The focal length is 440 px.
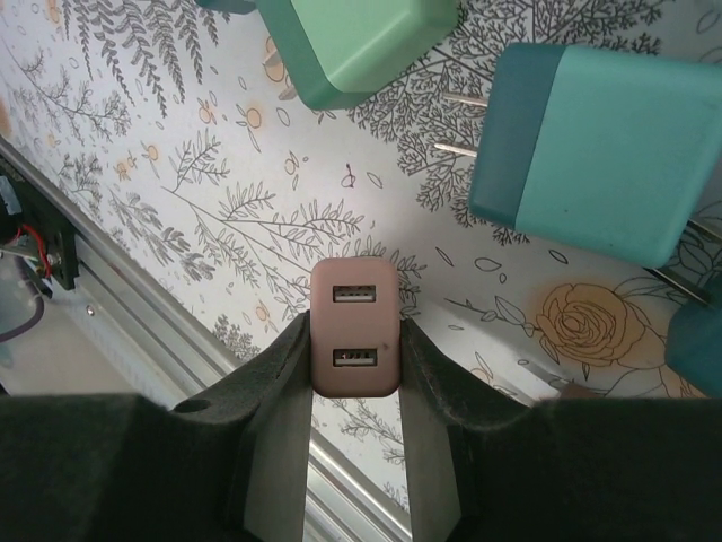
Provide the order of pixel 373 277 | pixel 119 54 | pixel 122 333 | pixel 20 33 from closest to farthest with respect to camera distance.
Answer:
pixel 373 277, pixel 119 54, pixel 20 33, pixel 122 333

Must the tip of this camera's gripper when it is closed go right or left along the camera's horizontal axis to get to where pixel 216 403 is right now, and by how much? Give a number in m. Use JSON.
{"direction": "left", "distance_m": 0.023}

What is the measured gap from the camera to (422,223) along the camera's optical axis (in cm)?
15.2

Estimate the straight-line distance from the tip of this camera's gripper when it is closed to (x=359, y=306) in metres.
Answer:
0.024

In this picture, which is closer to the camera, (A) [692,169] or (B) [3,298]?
(A) [692,169]

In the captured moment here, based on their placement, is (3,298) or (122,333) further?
(3,298)

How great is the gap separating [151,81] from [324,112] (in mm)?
114

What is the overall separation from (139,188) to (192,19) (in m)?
0.113

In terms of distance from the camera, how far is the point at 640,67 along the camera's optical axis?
8.2 centimetres

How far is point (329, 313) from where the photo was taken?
0.414ft

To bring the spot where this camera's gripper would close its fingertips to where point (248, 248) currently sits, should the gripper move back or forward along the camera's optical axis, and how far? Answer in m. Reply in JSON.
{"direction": "forward", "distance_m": 0.068}

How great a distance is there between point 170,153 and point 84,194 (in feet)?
0.432

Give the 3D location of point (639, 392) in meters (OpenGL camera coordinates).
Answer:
(0.080, -0.036, -0.127)

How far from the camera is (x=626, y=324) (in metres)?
0.123

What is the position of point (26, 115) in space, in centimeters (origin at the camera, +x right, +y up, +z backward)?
(-25.3, 11.5, -33.0)

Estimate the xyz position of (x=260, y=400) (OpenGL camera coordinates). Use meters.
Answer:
(-0.018, -0.023, -0.077)

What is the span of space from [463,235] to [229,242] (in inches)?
5.09

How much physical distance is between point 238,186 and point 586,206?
0.511 ft

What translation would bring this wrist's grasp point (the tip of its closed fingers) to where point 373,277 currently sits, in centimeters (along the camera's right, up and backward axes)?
(0.5, 1.7, 2.1)

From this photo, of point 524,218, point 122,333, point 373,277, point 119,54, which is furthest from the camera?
point 122,333

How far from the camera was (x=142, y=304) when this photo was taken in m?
0.318

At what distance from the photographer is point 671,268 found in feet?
0.366

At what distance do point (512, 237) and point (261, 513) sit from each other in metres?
0.102

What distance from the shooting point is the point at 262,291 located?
0.223 m

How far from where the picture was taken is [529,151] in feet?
0.320

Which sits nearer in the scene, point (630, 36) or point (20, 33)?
point (630, 36)

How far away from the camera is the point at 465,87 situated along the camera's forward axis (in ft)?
0.420
